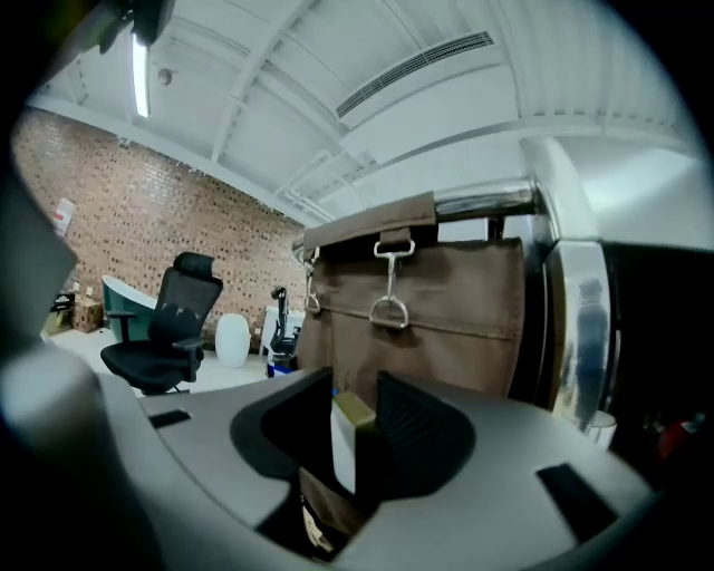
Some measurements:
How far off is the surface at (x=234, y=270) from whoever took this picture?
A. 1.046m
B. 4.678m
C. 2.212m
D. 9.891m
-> C
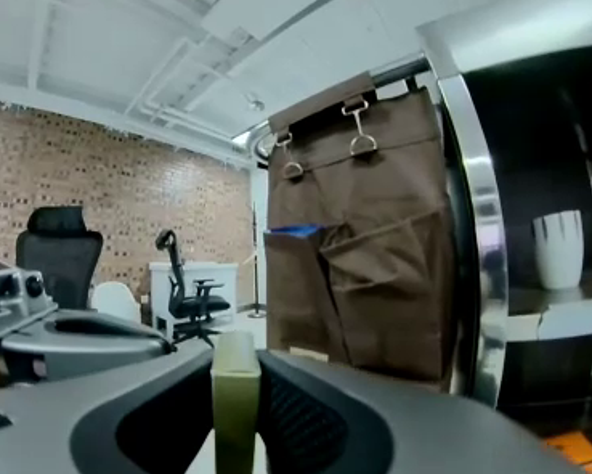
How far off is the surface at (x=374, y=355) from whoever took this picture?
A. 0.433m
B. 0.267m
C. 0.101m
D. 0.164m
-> B
